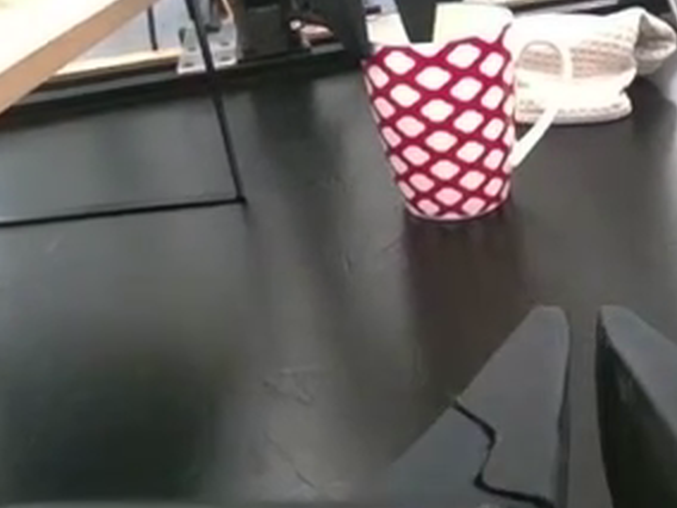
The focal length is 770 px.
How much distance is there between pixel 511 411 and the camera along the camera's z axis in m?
0.072

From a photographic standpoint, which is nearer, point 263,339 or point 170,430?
point 170,430

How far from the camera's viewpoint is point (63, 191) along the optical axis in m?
0.582

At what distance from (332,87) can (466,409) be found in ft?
2.045

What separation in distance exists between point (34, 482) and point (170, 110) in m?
0.411

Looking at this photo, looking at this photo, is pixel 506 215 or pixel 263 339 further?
pixel 506 215

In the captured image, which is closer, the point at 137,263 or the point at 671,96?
the point at 137,263

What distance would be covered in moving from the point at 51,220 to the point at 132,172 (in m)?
0.069

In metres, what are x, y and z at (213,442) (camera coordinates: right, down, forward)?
(-0.048, 0.075, 0.332)

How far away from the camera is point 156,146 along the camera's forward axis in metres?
0.624

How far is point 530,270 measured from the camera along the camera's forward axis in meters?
0.386

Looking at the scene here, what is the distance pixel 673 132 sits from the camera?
19.00 inches

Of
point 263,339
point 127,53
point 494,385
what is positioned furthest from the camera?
point 127,53

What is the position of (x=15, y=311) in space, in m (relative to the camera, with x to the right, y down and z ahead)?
(-0.166, 0.029, 0.456)

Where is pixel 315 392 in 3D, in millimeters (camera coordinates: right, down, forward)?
(-8, 59, 344)

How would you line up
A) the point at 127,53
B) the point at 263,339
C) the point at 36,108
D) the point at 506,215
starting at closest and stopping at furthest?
the point at 263,339, the point at 506,215, the point at 36,108, the point at 127,53

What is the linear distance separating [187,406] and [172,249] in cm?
14.5

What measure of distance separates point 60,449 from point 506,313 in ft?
0.642

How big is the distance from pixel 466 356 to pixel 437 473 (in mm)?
285

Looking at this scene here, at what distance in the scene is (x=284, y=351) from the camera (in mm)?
373

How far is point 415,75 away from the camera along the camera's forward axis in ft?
1.284

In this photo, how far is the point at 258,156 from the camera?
0.576 m

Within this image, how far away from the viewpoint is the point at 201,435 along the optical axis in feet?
1.109
